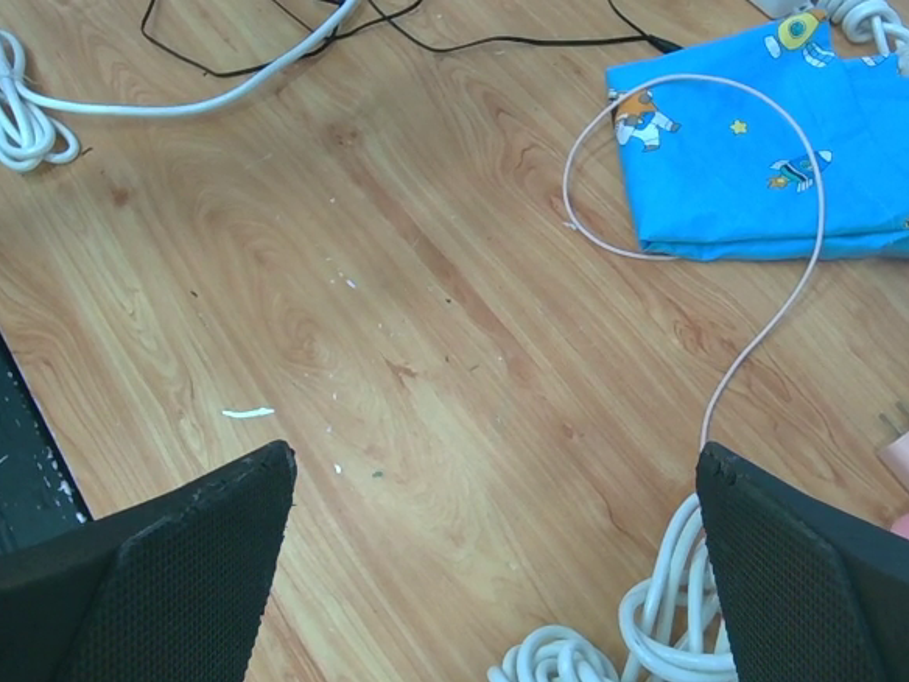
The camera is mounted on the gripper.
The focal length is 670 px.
| the blue cloth at (712, 151) lateral side | Right. |
| tool tip to the blue cloth at (712, 151) along axis | 31.2 cm. |
